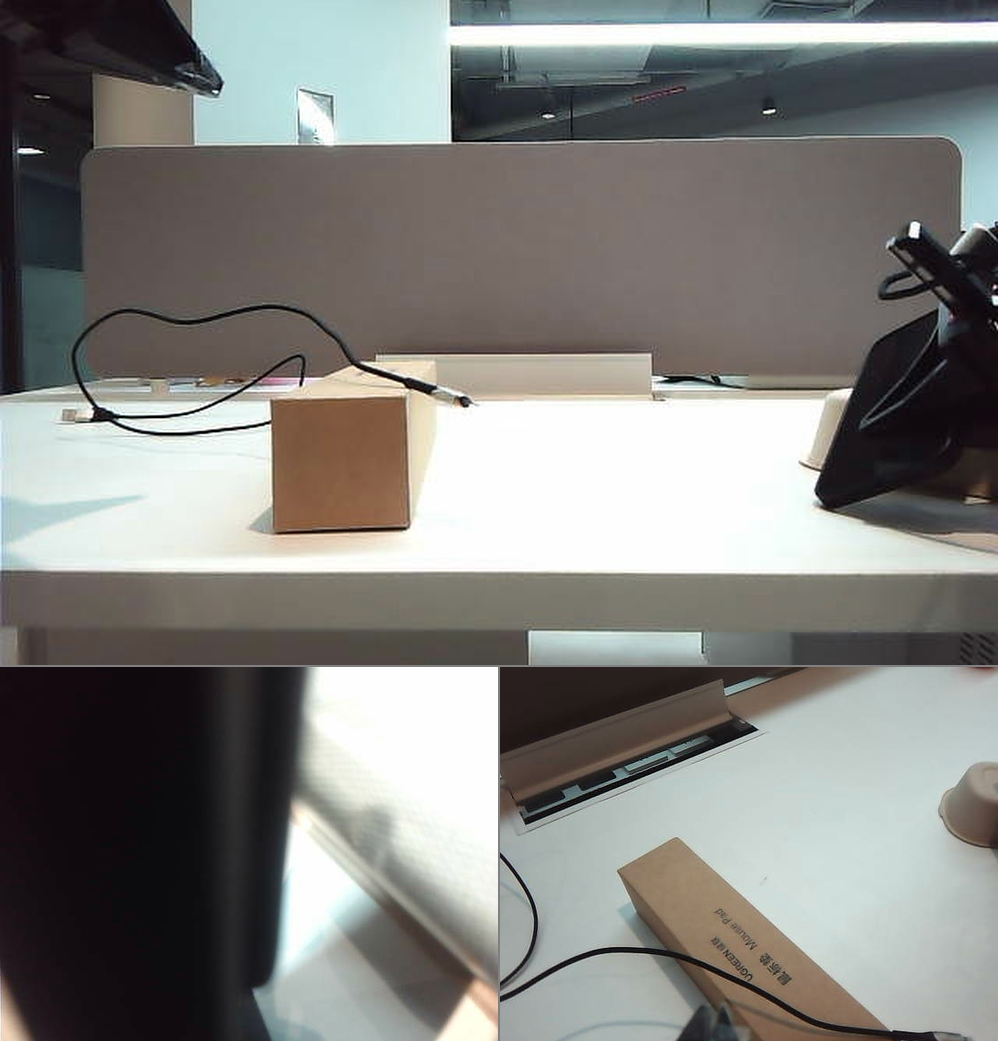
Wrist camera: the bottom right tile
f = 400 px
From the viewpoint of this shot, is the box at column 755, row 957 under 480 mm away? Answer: yes
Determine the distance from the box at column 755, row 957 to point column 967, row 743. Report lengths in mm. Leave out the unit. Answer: 499
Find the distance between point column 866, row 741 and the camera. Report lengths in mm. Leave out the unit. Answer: 629
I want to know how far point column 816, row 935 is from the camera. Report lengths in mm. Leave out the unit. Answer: 385
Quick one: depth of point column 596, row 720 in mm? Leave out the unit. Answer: 654
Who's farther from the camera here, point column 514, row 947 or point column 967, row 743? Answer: point column 967, row 743
